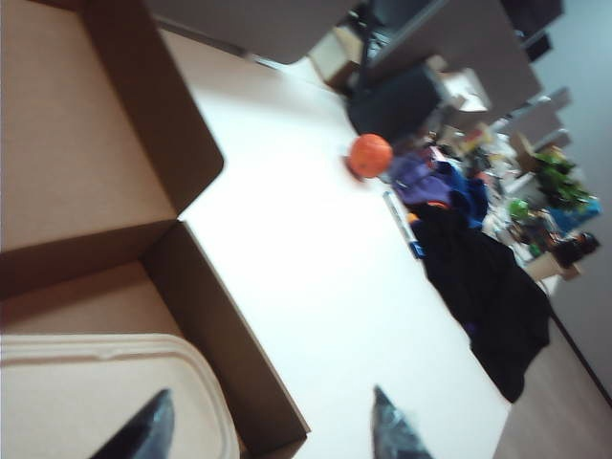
The gap between the jaw tips and the paper box at (109,148) is about 27.9 centimeters.
Measured from the fingertips, the lid at (73,387) is 18.6 centimeters away.
